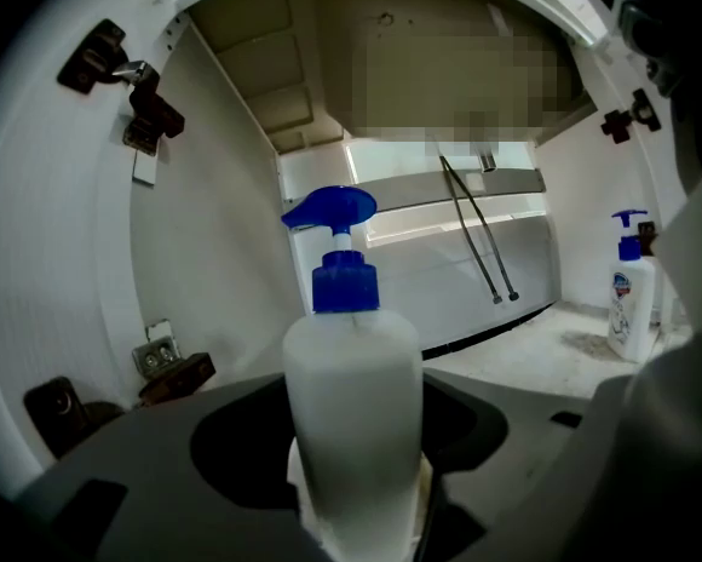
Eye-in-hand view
distance the blue pump seen at 354,418 to the point at 241,311: 175 mm
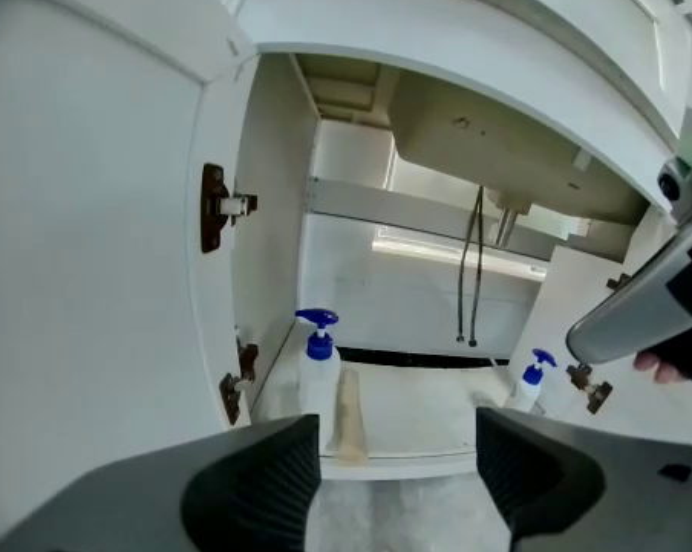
distance the point at 227,243 to the brownish strip seen at 352,421: 295 mm
